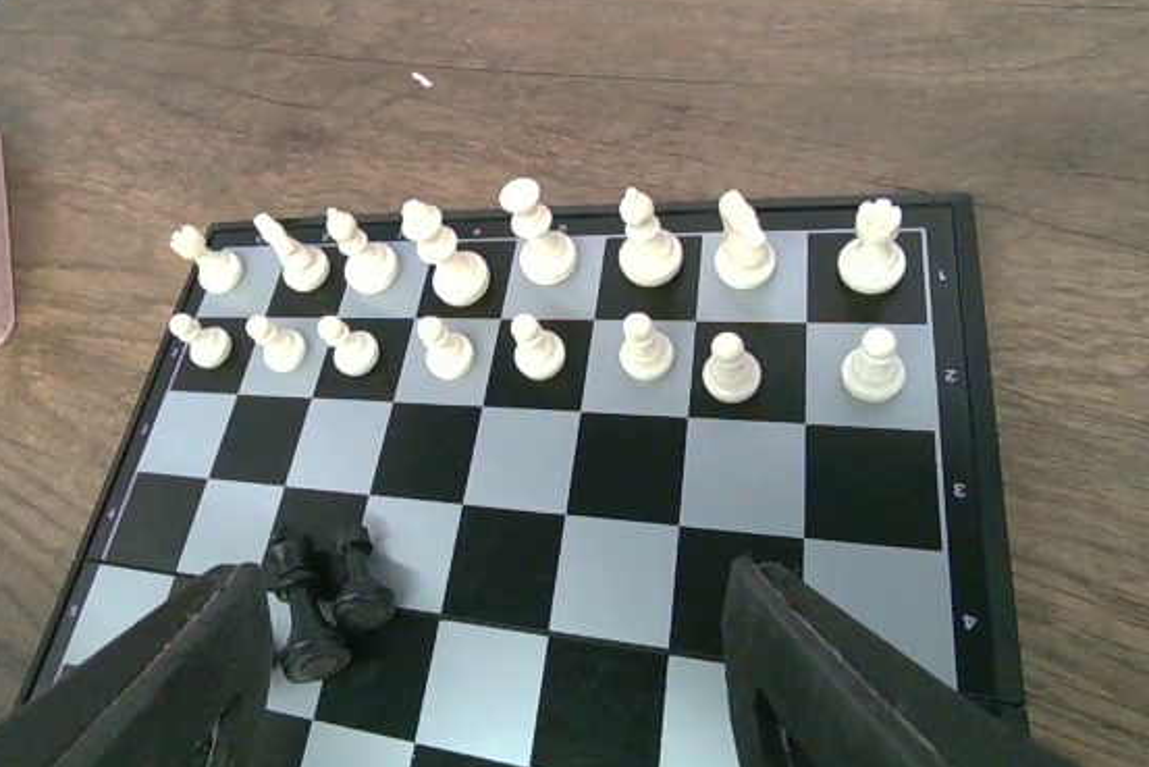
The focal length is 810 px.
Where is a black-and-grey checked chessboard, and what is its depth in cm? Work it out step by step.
Position in the image: (562, 520)
Edges: (90, 533), (1000, 500)
Span in the image = sqrt((1000 - 90)**2 + (533 - 500)**2) = 911 px
True span ~ 27.9 cm
Depth = focal length * true span / span in the image = 810 * 27.9 / 911 = 24.8 cm
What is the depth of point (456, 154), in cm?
34.0
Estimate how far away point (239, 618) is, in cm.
8.9
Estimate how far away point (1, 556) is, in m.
0.312
